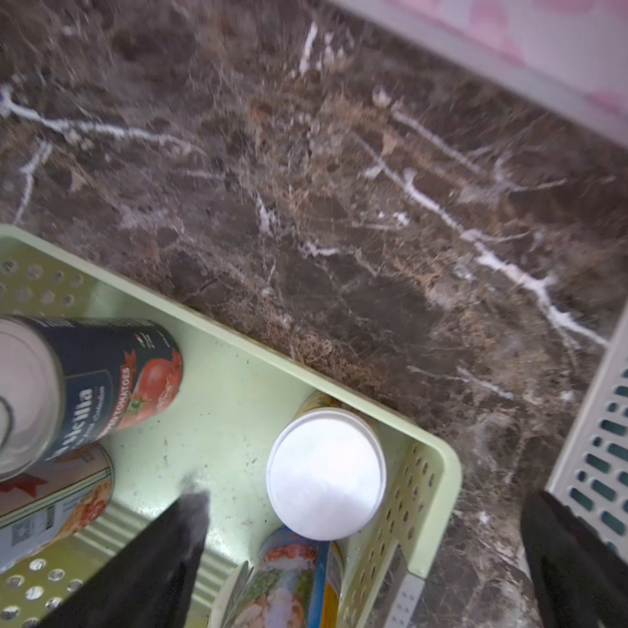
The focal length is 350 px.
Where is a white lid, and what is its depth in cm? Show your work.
Location: (326, 474)
Edges: (267, 489), (384, 460)
Span in pixels = √((384 - 267)² + (489 - 460)²) = 121 px
Actual span ≈ 6.7 cm
Distance from the camera = focal length × actual span / span in pixels = 350 × 6.7 / 121 = 19.4 cm
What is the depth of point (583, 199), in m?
0.277
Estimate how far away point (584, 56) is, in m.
0.270
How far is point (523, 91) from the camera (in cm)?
28.3
